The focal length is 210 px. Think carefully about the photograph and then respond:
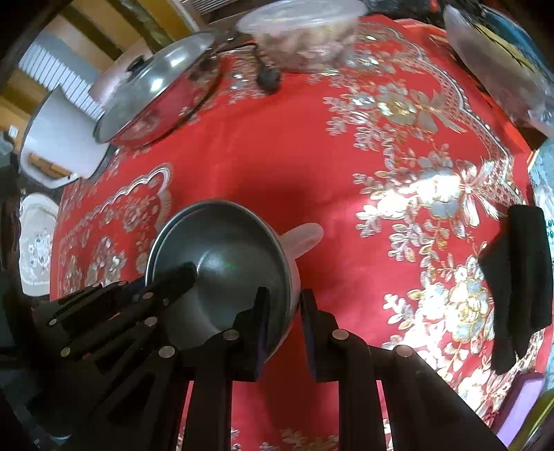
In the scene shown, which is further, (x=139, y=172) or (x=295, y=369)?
(x=139, y=172)

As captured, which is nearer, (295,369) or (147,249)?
(295,369)

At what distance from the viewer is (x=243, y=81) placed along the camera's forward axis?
255 mm

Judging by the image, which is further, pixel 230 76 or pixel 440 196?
pixel 230 76

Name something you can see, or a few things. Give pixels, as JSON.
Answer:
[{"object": "handle", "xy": [305, 238]}, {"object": "white pot", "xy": [58, 138]}, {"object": "black folded cloth", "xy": [519, 277]}]

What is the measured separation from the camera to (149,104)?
0.596 feet

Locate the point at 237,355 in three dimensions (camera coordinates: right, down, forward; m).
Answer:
(-0.018, 0.045, 0.072)

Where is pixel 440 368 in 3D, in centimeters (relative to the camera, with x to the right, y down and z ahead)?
(13.5, 11.1, 11.9)

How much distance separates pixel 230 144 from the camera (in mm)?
226

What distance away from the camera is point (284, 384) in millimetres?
154

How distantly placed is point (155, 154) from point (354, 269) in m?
0.319

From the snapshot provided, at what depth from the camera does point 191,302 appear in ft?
0.472

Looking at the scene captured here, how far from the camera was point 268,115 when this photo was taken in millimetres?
221

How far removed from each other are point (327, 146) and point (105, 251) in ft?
1.201

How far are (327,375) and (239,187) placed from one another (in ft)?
0.608

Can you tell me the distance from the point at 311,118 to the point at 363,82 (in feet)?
0.301

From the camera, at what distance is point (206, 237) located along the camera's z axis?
14.4cm

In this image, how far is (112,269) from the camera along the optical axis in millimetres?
249
